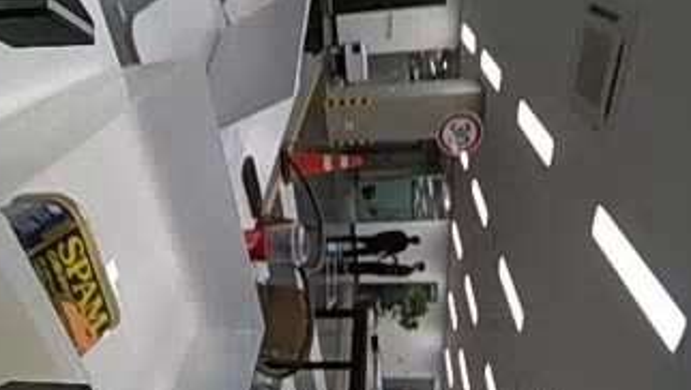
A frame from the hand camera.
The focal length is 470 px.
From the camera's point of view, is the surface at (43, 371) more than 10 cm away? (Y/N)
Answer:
Y
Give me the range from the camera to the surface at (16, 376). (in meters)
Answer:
0.201 m
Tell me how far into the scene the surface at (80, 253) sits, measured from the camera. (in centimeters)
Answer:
27.8 cm
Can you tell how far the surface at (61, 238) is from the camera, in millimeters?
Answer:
264 mm
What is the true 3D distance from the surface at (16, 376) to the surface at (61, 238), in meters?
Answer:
0.087 m
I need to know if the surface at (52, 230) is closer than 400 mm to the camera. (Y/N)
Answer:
Y
